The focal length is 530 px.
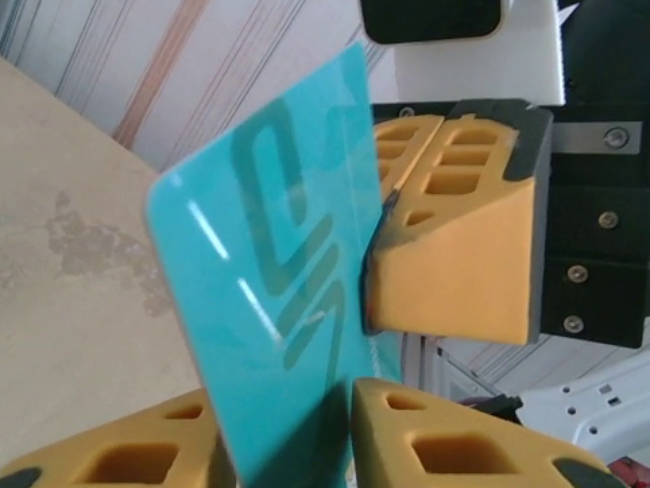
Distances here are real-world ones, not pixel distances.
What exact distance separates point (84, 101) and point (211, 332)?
0.778 meters

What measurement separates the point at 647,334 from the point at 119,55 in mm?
786

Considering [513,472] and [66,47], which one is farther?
[66,47]

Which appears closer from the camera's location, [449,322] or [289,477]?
[289,477]

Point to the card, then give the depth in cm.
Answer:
(278, 255), 7.1 cm

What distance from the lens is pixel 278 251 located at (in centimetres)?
7.1

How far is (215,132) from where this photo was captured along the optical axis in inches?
28.06

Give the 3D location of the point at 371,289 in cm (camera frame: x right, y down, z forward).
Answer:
(0.8, 0.8, 9.8)

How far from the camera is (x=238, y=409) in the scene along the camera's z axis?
67 mm

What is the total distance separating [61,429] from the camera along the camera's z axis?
1.179ft

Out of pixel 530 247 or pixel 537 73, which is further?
pixel 537 73

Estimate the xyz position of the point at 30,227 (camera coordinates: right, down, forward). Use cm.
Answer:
(-27.6, -1.6, 47.1)

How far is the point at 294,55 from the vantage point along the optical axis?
656mm

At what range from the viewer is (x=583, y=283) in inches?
6.00

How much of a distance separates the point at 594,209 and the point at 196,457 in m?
0.129

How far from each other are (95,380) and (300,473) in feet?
1.213

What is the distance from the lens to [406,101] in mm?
175

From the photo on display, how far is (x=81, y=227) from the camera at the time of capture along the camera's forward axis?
513mm
